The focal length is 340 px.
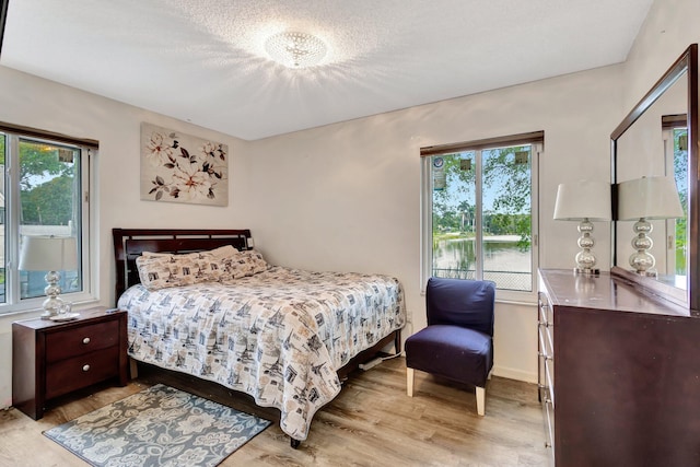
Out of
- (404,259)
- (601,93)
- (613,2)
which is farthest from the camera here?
(404,259)

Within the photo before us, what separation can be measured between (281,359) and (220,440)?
61 cm

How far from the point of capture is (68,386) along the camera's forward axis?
2.41 m

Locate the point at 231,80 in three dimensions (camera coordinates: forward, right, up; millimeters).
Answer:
(2689, -931, 1201)

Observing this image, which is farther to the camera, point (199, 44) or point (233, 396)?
point (233, 396)

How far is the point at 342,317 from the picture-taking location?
2447mm

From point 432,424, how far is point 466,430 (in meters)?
0.20

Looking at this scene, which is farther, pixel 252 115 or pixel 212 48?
pixel 252 115

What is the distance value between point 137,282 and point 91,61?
6.04 feet

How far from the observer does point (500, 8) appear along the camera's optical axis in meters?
1.83

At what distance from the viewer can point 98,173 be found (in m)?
2.97

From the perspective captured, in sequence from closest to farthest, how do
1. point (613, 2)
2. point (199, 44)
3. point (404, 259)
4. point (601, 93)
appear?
1. point (613, 2)
2. point (199, 44)
3. point (601, 93)
4. point (404, 259)

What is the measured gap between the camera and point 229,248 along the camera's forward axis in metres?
3.76

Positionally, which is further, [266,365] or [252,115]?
[252,115]

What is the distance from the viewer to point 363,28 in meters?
2.01

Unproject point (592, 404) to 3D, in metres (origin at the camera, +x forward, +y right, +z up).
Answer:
(1.19, 0.84, -0.59)

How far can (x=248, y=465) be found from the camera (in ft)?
5.96

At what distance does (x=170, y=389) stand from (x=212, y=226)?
184 cm

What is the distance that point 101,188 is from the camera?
2977mm

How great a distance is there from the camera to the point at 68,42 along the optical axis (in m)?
2.13

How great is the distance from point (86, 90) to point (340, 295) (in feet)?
8.88

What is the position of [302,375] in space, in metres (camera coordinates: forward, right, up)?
(1.93, -0.27, -0.80)

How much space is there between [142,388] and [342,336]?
1.66 metres
